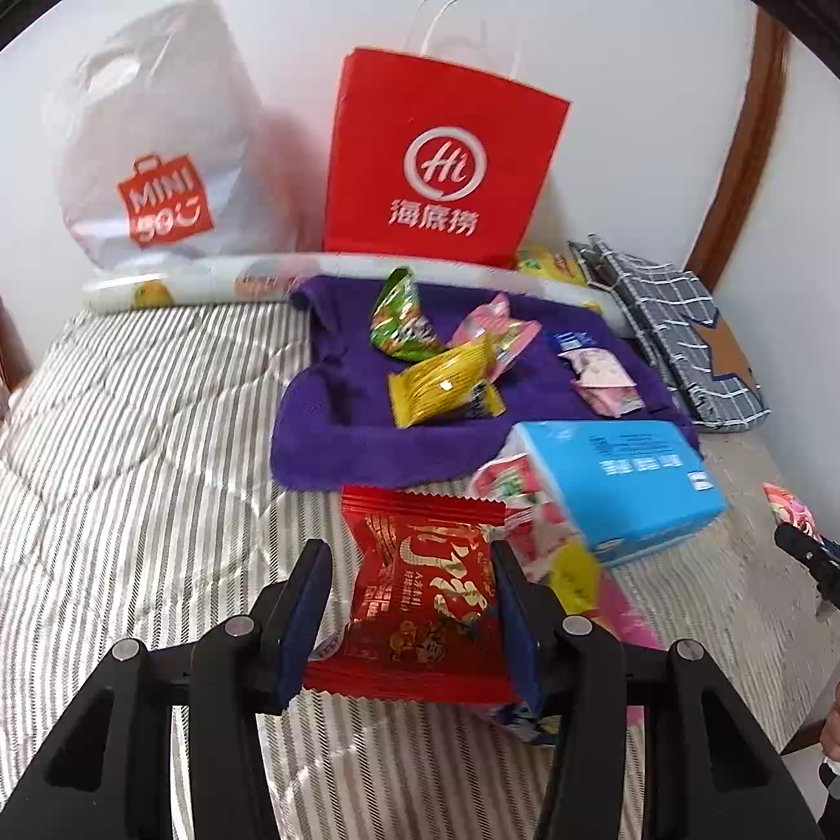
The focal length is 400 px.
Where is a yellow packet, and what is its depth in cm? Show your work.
Location: (447, 383)
Opposite edges: (389, 396), (486, 376)
Size in the image = sqrt((486 - 389)**2 + (396 - 376)**2) = 99 px
Real size ~ 6.8 cm
Depth = focal length * real size / size in the image = 400 * 6.8 / 99 = 27.5 cm
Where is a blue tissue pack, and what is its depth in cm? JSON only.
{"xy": [630, 483], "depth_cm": 19.9}
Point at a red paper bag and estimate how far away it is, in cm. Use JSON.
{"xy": [440, 150], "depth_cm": 31.6}
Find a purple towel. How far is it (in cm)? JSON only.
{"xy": [336, 435], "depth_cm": 21.4}
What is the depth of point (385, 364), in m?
0.314
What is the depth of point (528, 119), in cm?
28.6
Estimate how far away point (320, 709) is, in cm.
14.9
